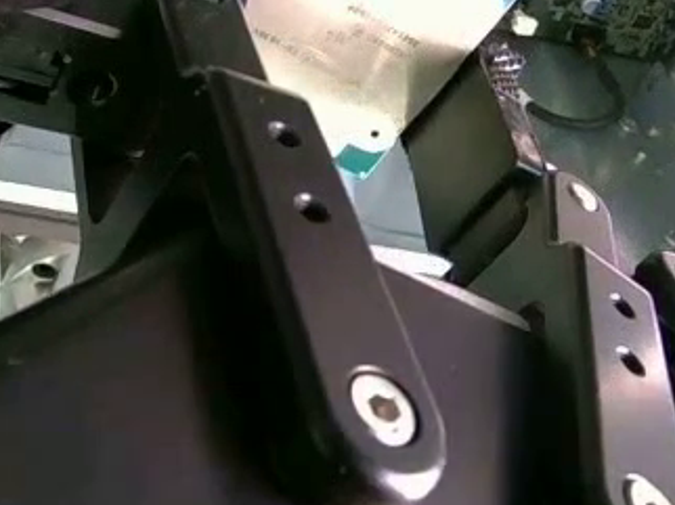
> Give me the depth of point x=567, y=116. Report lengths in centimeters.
Around 32.6 cm
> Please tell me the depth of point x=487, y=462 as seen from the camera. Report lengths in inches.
Around 3.2 in
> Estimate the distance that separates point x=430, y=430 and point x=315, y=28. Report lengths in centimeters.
Around 9.3 cm
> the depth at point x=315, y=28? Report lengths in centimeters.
Around 14.5 cm
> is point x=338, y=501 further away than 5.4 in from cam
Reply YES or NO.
NO
